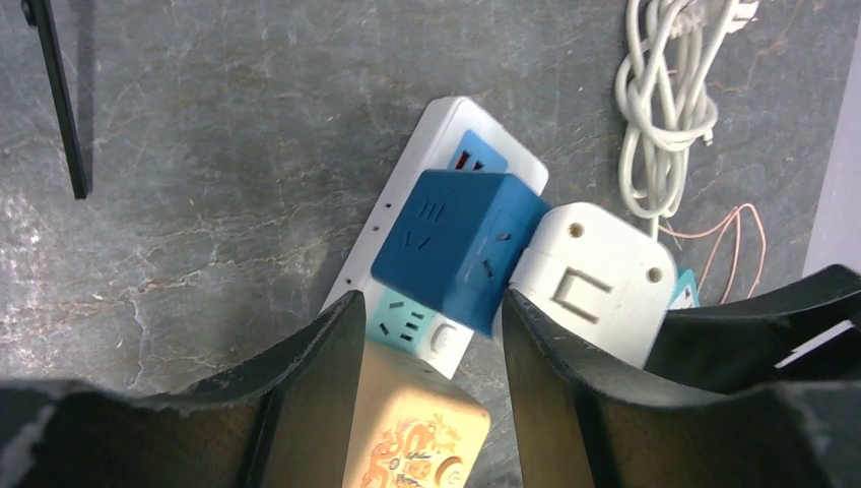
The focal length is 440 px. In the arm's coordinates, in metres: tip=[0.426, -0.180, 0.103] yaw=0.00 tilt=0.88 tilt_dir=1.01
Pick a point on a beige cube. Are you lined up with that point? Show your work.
Beige cube: at (415, 437)
Spot straight below the gripper: (334, 256)
Gap right in the picture ≈ -0.004 m
Gap up in the picture ≈ -0.053 m
Picture right, in the arm's axes = (cos(yaw), sin(yaw)) = (cos(0.00), sin(0.00)) = (1.000, 0.000)
Picture up, in the arm's axes = (-sin(yaw), cos(yaw)) = (0.000, 1.000)
Move = gap right * picture right + gap up * picture up = -0.004 * (1.000, 0.000) + (-0.053) * (0.000, 1.000) = (-0.004, -0.053) m
New position = tip + move = (0.426, -0.180) + (-0.004, -0.053) = (0.422, -0.233) m
Length of the move = sqrt((-0.004)^2 + (-0.053)^2) = 0.053 m
Lined up (within 0.02 m)? 0.053 >= 0.02, so no
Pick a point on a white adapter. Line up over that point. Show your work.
White adapter: at (599, 279)
Spot straight below the gripper: (334, 256)
Gap right in the picture ≈ 0.058 m
Gap up in the picture ≈ 0.004 m
Picture right, in the arm's axes = (cos(yaw), sin(yaw)) = (cos(0.00), sin(0.00)) = (1.000, 0.000)
Picture up, in the arm's axes = (-sin(yaw), cos(yaw)) = (0.000, 1.000)
Move = gap right * picture right + gap up * picture up = 0.058 * (1.000, 0.000) + 0.004 * (0.000, 1.000) = (0.058, 0.004) m
New position = tip + move = (0.426, -0.180) + (0.058, 0.004) = (0.484, -0.176) m
Length of the move = sqrt(0.058^2 + 0.004^2) = 0.058 m
Lined up before the move (within 0.02 m)? 0.058 >= 0.02, so no
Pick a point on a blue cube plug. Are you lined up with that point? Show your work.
Blue cube plug: at (457, 244)
Spot straight below the gripper: (334, 256)
Gap right in the picture ≈ 0.020 m
Gap up in the picture ≈ 0.015 m
Picture right, in the arm's axes = (cos(yaw), sin(yaw)) = (cos(0.00), sin(0.00)) = (1.000, 0.000)
Picture up, in the arm's axes = (-sin(yaw), cos(yaw)) = (0.000, 1.000)
Move = gap right * picture right + gap up * picture up = 0.020 * (1.000, 0.000) + 0.015 * (0.000, 1.000) = (0.020, 0.015) m
New position = tip + move = (0.426, -0.180) + (0.020, 0.015) = (0.446, -0.165) m
Length of the move = sqrt(0.020^2 + 0.015^2) = 0.025 m
Lined up (within 0.02 m)? 0.025 >= 0.02, so no
